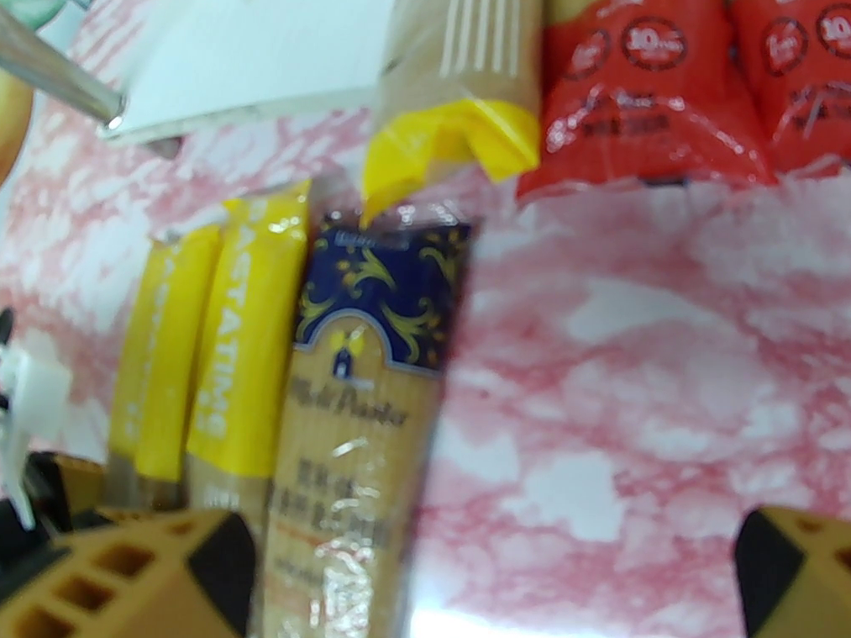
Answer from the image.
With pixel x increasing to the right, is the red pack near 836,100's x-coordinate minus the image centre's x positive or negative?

positive

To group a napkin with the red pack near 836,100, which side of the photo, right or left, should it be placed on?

right

